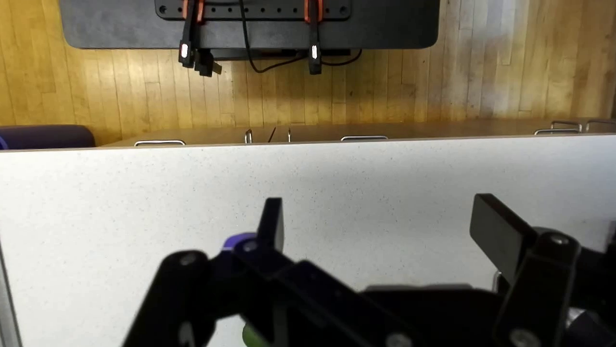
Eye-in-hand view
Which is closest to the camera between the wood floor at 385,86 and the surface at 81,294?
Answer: the surface at 81,294
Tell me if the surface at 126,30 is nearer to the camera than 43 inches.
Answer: yes
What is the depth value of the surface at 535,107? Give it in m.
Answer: 1.456 metres
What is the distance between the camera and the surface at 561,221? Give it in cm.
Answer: 69.9 centimetres
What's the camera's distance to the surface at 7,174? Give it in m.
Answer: 0.607 metres
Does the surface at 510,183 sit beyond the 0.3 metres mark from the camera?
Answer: yes
